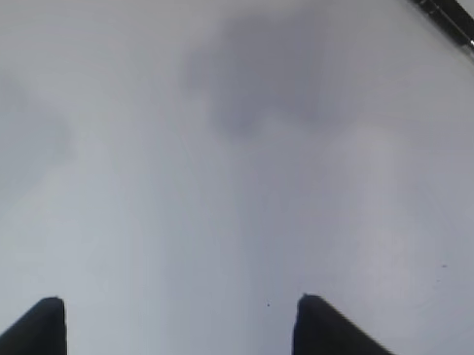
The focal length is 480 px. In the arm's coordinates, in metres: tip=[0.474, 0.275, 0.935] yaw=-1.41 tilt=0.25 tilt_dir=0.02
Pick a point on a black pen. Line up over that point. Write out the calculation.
Black pen: at (437, 9)
Spot straight below the gripper: (165, 226)
Error right in the picture ≈ 0.148 m
Error up in the picture ≈ 0.123 m
Picture right, in the arm's axes = (cos(yaw), sin(yaw)) = (cos(-1.41), sin(-1.41)) = (0.160, -0.987)
Picture up, in the arm's axes = (-sin(yaw), cos(yaw)) = (0.987, 0.160)
Move = error right × picture right + error up × picture up = 0.148 × (0.160, -0.987) + 0.123 × (0.987, 0.160) = (0.145, -0.126) m
Target = tip + move = (0.474, 0.275) + (0.145, -0.126) = (0.619, 0.149) m
Length of the move = √(0.145² + (-0.126)²) = 0.192 m
Lined up to begin with (within 0.02 m)? 0.192 ≥ 0.02, so no
